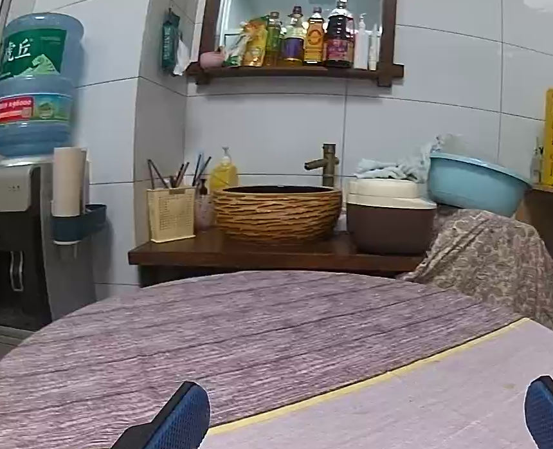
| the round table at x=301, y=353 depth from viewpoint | 46.1cm. |
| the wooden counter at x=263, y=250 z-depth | 102.1cm. |
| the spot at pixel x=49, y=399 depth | 34.1cm. |
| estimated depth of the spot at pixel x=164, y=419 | 8.9cm. |
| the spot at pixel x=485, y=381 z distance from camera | 36.7cm. |
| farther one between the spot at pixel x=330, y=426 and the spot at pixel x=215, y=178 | The spot at pixel x=215, y=178. |
